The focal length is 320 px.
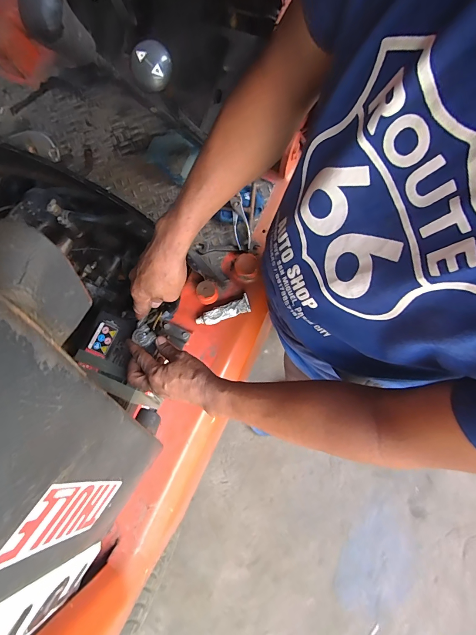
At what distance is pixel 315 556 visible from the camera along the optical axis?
46.18 inches

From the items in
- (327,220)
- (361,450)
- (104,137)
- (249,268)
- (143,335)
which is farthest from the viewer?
(104,137)

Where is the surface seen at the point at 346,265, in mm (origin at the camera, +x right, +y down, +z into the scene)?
(91, -44, 274)

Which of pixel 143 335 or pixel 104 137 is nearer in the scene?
pixel 143 335

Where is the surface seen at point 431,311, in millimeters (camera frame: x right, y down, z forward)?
(131, -4, 224)

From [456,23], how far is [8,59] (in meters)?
1.09

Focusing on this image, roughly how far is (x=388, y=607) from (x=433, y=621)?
142mm

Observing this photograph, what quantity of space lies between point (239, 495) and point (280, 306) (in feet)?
3.43

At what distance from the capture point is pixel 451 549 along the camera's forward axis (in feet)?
3.83

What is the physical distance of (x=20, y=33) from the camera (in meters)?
0.77

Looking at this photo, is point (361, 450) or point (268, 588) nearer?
point (361, 450)

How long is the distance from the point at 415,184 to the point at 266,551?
1.29 meters

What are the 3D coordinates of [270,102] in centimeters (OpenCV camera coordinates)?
(3.4, -23.0, 34.1)

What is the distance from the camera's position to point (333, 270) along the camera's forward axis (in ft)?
0.95

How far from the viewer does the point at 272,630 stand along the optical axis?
3.645 ft

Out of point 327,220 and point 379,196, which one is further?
point 327,220

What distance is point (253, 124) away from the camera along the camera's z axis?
1.158 feet

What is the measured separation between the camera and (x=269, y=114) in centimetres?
34.9

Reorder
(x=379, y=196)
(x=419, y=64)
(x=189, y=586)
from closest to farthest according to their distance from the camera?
(x=419, y=64) < (x=379, y=196) < (x=189, y=586)

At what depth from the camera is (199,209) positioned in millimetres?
397

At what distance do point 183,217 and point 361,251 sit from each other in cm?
22.9

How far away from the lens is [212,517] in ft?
3.88

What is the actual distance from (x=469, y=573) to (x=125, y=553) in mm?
1190
